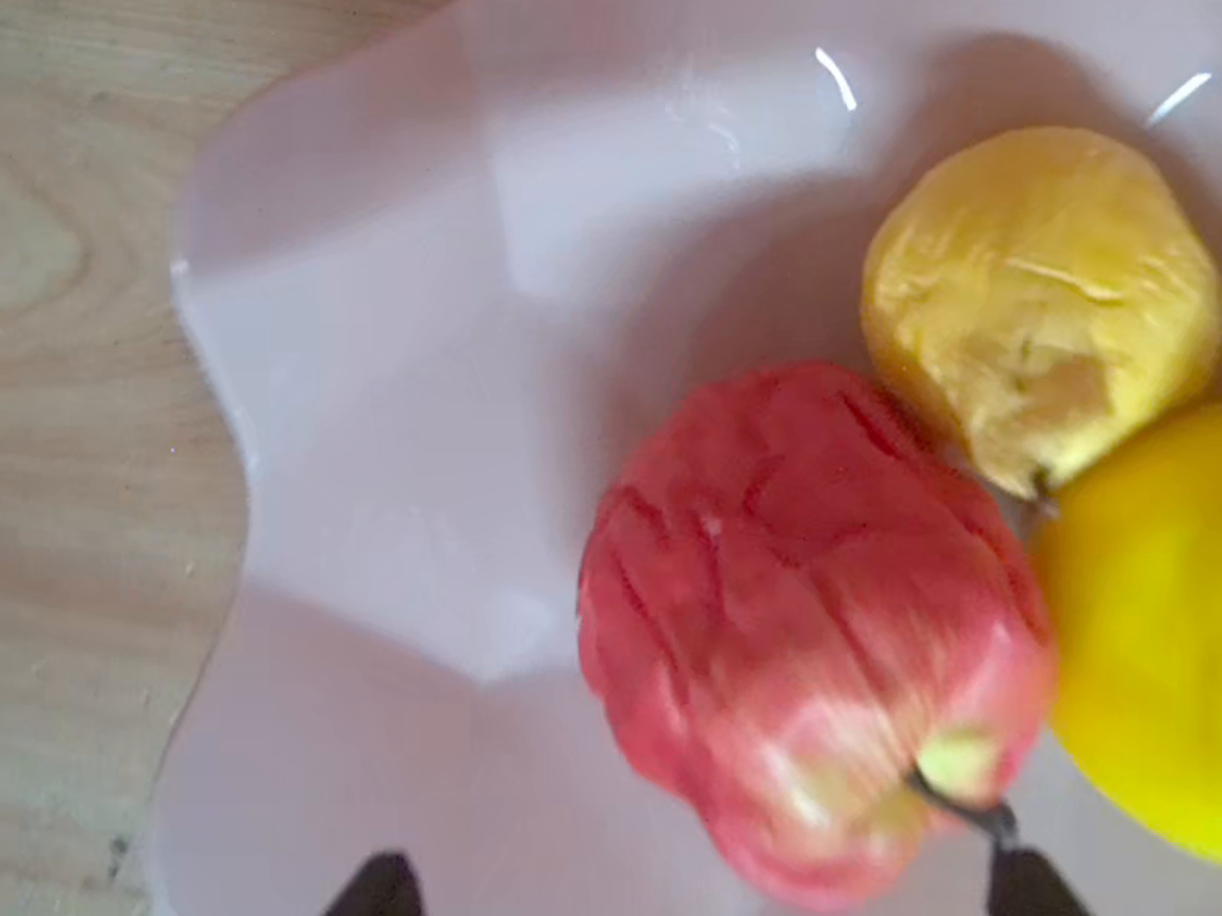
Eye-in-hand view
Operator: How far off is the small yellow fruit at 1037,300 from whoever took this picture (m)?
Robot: Approximately 0.156 m.
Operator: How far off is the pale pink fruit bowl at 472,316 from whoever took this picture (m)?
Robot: Approximately 0.180 m.
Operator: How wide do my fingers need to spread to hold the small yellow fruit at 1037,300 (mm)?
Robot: Approximately 51 mm.
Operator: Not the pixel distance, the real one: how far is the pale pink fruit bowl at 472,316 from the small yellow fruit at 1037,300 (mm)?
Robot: Approximately 92 mm.
